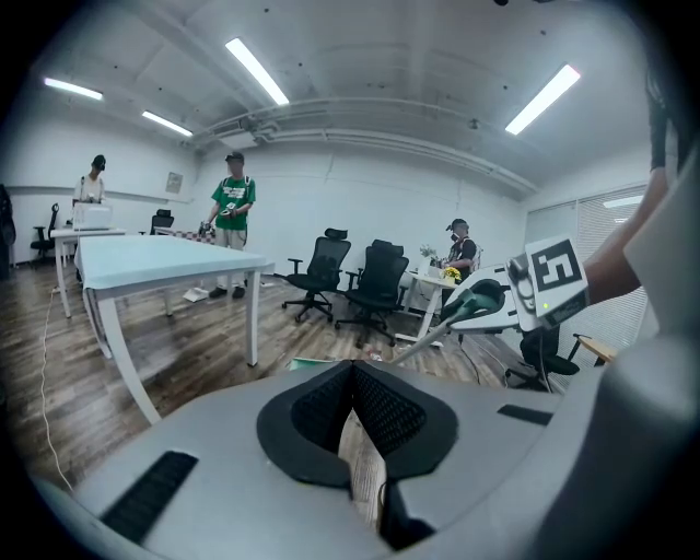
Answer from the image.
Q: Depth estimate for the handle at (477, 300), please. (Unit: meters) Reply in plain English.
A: Relative to the camera, the handle at (477, 300) sits at a depth of 0.203 m.
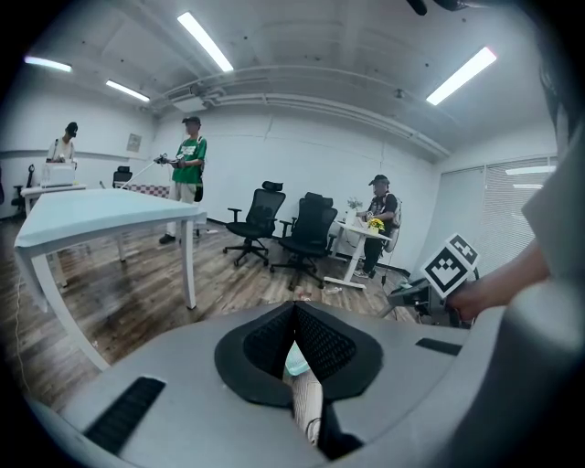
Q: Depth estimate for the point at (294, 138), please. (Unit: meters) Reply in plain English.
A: Relative to the camera, the point at (294, 138) sits at a depth of 2.430 m.
